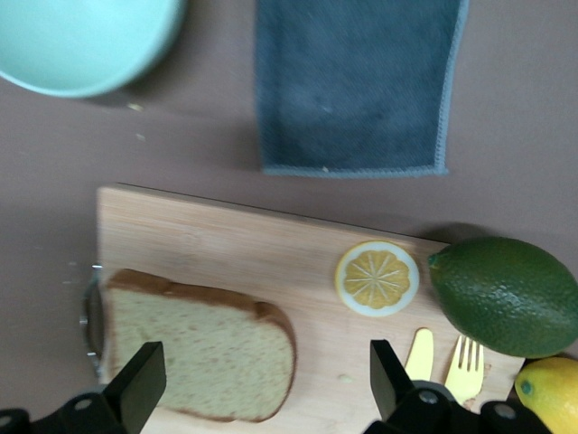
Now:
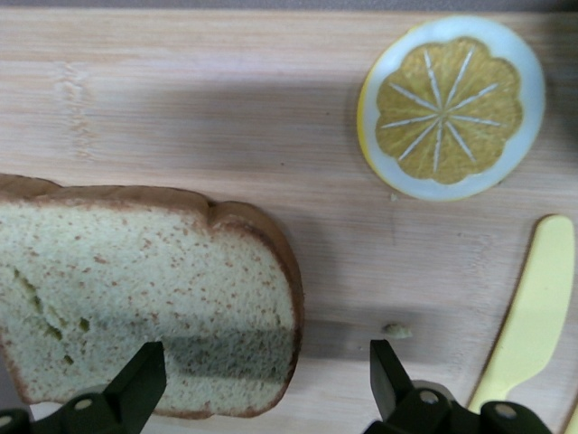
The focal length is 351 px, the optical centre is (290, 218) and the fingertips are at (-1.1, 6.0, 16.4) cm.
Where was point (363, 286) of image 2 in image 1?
[329, 352]
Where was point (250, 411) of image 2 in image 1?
[258, 419]
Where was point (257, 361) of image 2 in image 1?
[268, 390]
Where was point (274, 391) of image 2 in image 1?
[274, 407]
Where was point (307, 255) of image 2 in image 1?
[302, 333]
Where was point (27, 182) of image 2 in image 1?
[154, 280]
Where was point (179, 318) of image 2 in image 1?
[228, 363]
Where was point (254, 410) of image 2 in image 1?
[260, 418]
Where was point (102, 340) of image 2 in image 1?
[179, 371]
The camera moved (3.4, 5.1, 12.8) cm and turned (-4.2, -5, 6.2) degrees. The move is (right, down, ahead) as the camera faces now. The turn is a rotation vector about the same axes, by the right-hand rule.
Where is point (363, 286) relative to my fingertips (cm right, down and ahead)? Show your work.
Same point in image 1: (329, 352)
Lens distortion: small
With the camera's turn undone = (329, 352) rotated by (4.2, 5, -6.2) degrees = (372, 319)
Disparity in y = 319 - 286 = 33 px
Pixels from centre = 319 - 218 = 101 px
Depth = (focal length * move down - pixels from centre * move ahead) / disparity = (351 * 5.1 - 101 * 12.8) / 33 = (1790.1 - 1292.8) / 33 = 497.3 / 33 = 15.1 cm
Right of the camera = (x - centre x) * depth / focal length = (363 - 290) * 15.1 / 351 = 3.1 cm
Down from the camera = (y - centre y) * depth / focal length = (286 - 218) * 15.1 / 351 = 2.9 cm
Offset = (right, down, depth) - fingertips = (3.1, 2.9, 15.1) - (-1.1, 6.0, 16.4) = (4.2, -3.1, -1.3) cm
Between the fingers? no
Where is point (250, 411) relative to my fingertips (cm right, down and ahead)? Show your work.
Same point in image 1: (258, 419)
Lens distortion: small
With the camera's turn undone = (258, 419) rotated by (4.2, 5, -6.2) degrees = (309, 386)
Disparity in x = 309 - 250 = 59 px
Pixels from centre = 309 - 290 = 19 px
Depth = (focal length * move right - pixels from centre * move ahead) / disparity = (351 * 3.4 - 19 * 12.8) / 59 = (1193.4 - 243.2) / 59 = 950.2 / 59 = 16.1 cm
Right of the camera ≈ -1.9 cm
Down from the camera ≈ 9.0 cm
Offset = (right, down, depth) - fingertips = (-1.9, 9.0, 16.1) - (-1.1, 6.0, 16.4) = (-0.8, 3.0, -0.3) cm
Between the fingers? no
